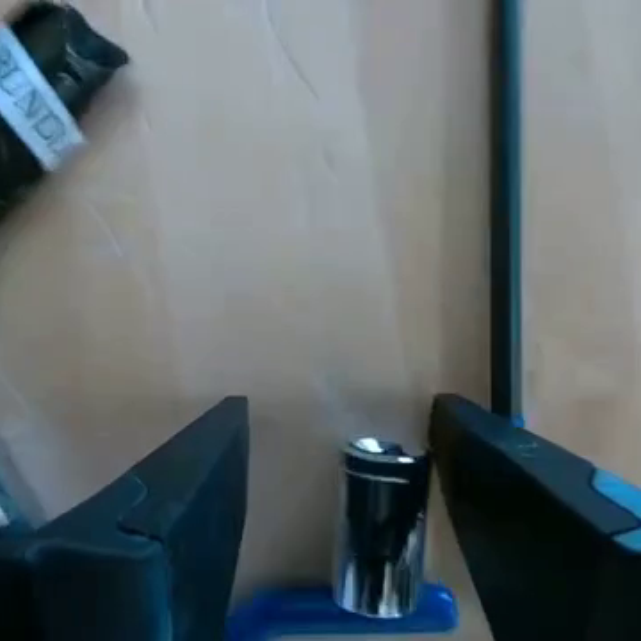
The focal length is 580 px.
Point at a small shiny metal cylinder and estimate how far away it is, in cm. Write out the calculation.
Pixel: (378, 576)
Edges: (339, 525), (424, 531)
Apparent size = sqrt((424 - 339)^2 + (531 - 525)^2) = 85 px
Physical size ≈ 1.5 cm
Depth = focal length * physical size / apparent size = 580 * 1.5 / 85 = 10.2 cm
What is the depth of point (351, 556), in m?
0.10
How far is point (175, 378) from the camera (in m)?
0.11
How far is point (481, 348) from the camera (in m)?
0.11
